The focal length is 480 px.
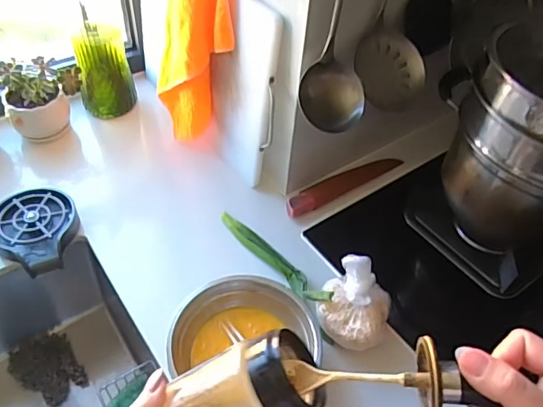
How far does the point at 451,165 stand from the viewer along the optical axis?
2.294 feet

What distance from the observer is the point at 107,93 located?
0.873 m

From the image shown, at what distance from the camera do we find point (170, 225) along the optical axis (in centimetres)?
111.6

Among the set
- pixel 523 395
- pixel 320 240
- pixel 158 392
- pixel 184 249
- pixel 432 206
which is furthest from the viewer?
pixel 184 249

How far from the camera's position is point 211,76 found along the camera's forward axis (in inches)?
30.49

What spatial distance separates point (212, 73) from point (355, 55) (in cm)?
24.0

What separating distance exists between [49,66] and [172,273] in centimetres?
55.1

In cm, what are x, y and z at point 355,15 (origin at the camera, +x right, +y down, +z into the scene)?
(10.3, -23.2, 59.8)

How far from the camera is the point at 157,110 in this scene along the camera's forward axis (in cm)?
102.1

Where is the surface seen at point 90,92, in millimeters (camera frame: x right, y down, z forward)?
(-335, -205, 878)

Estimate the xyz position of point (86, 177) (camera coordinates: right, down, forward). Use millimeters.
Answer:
(-385, -54, 988)

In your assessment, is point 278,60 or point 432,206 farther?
point 432,206

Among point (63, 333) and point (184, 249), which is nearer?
point (63, 333)

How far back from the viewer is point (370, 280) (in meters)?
0.593

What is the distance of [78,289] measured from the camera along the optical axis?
3.382 feet

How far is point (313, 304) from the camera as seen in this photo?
25.11 inches

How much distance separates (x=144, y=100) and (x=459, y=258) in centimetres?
68.9

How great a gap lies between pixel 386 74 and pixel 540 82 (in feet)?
0.632

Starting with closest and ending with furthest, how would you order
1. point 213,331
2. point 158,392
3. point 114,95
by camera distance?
point 158,392 < point 213,331 < point 114,95

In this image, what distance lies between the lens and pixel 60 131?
2.929ft

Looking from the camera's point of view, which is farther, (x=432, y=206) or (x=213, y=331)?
(x=432, y=206)

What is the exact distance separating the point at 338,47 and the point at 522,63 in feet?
0.812

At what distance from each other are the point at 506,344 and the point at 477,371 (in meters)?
0.050
